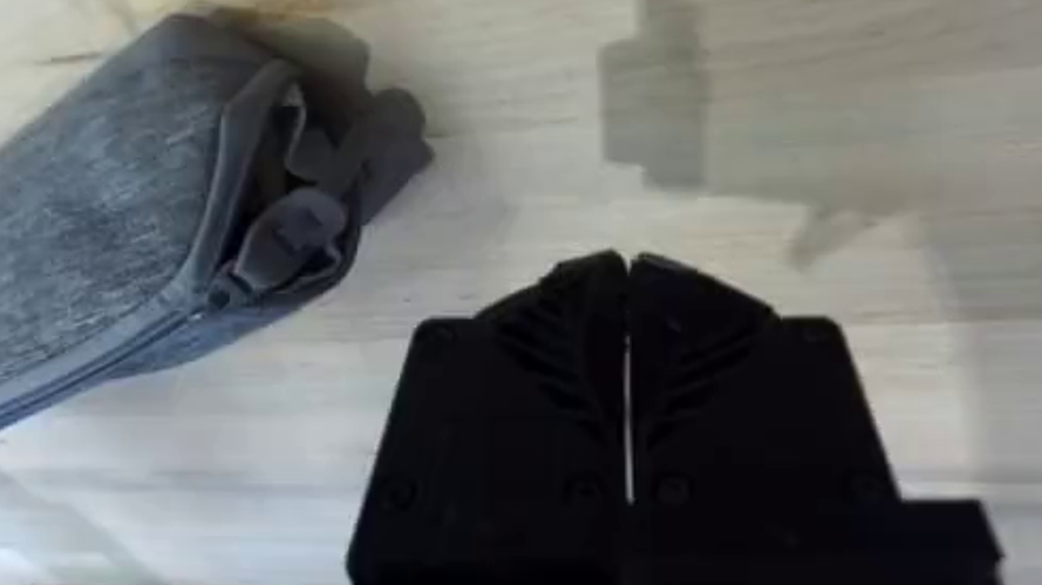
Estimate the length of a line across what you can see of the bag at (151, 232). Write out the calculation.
Actual span ~ 8.7 cm
Edges: (81, 86), (208, 350)
Span in the image = sqrt((208 - 81)**2 + (350 - 86)**2) = 293 px
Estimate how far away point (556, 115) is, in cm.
23.9
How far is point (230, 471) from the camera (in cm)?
40.8
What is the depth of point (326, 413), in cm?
35.9
